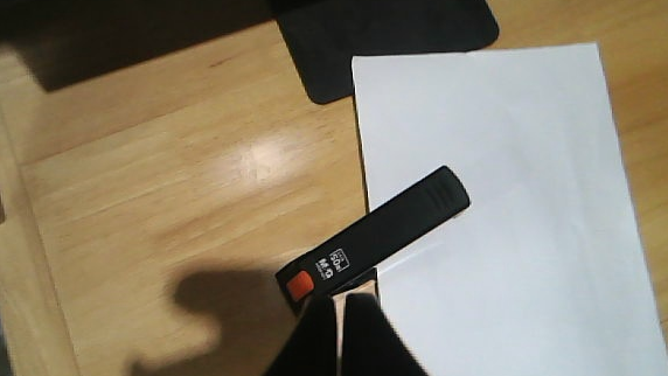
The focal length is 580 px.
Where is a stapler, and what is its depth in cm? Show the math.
Position in the image: (377, 242)
Edges: (285, 300), (463, 187)
Apparent size = √((463 − 285)² + (300 − 187)²) = 211 px
True size ≈ 14.6 cm
Depth = focal length × true size ÷ apparent size = 580 × 14.6 ÷ 211 = 40.1 cm
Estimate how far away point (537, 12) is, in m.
0.504
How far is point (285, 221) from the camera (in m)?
0.441
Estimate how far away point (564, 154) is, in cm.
47.0
